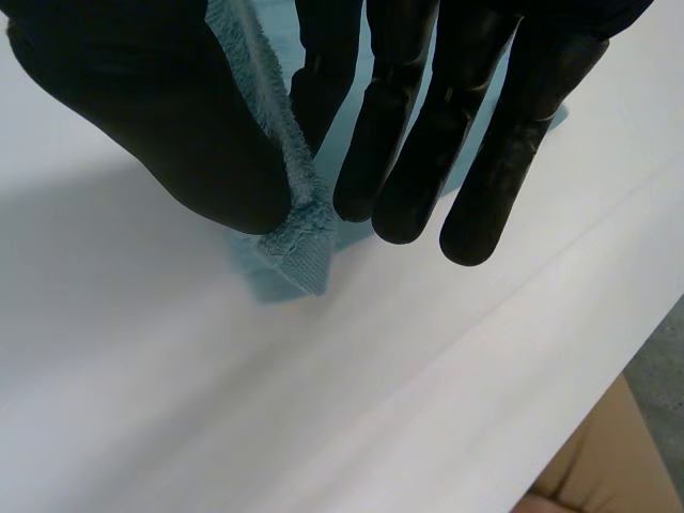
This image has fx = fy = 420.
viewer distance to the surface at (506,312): 12 in
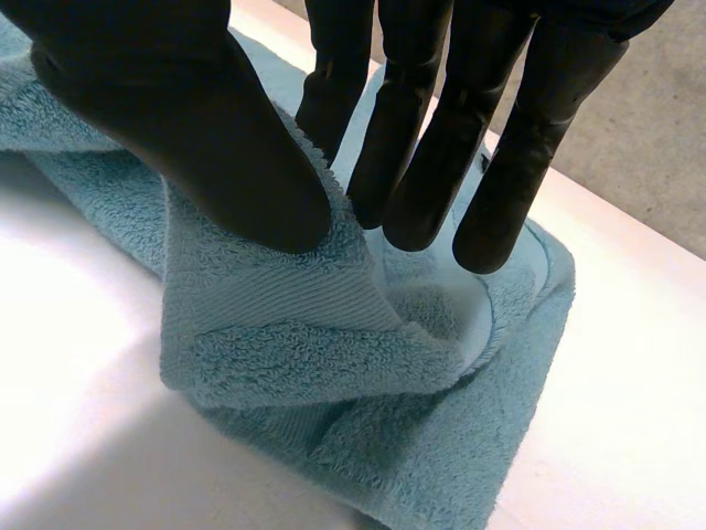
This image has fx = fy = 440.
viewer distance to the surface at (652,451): 13 in
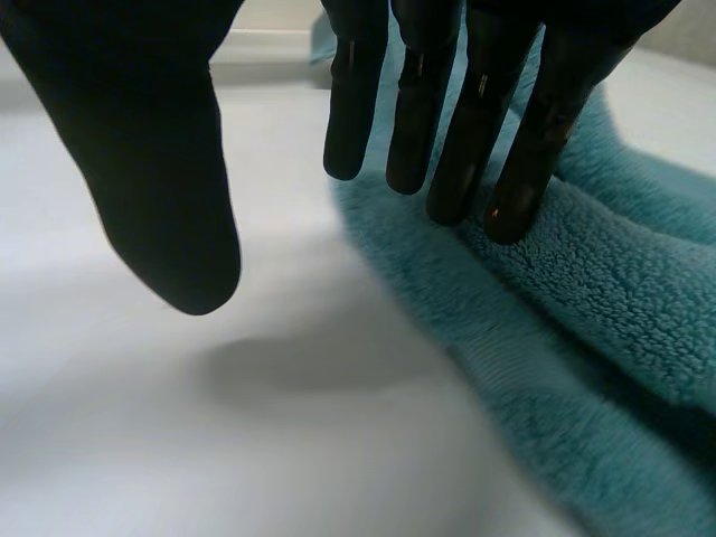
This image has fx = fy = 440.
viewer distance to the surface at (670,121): 18 in
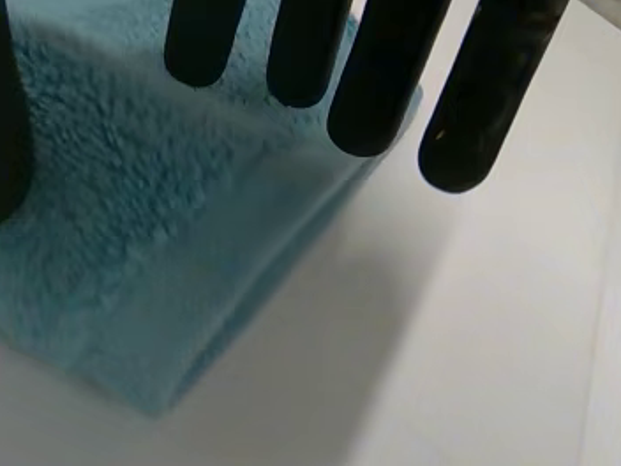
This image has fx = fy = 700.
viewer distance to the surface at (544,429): 7 in
